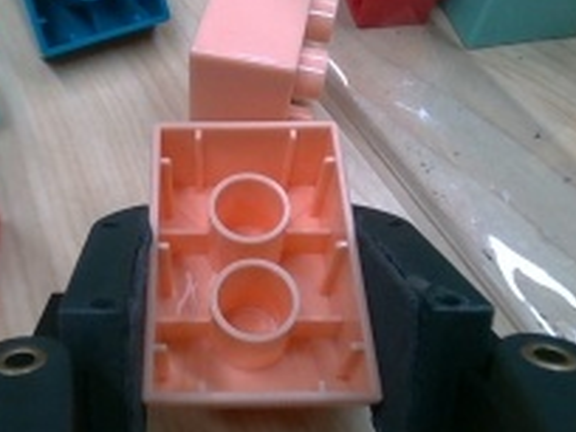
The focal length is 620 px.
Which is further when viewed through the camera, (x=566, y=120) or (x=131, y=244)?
(x=566, y=120)

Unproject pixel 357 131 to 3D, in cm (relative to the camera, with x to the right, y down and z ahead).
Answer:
(1.5, -1.9, 14.2)

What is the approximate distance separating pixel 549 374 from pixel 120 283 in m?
0.05

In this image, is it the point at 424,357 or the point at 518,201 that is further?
the point at 518,201

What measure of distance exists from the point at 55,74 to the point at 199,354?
88 mm

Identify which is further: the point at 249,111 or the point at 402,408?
the point at 249,111

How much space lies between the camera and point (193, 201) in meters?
0.10

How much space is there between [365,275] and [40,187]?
7.4cm

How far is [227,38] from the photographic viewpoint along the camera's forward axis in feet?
0.36

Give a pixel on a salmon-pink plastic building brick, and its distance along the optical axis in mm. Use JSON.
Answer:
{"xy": [255, 278], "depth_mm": 86}

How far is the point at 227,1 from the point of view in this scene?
0.11 metres

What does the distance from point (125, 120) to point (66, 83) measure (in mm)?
19

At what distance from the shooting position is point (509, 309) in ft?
0.41

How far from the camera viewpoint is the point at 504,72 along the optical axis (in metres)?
0.16

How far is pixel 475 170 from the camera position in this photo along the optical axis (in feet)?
0.46

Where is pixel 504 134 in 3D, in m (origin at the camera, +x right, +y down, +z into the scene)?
(0.048, -0.019, 0.147)

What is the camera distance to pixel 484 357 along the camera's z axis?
0.239ft

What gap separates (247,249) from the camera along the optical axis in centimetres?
8.6
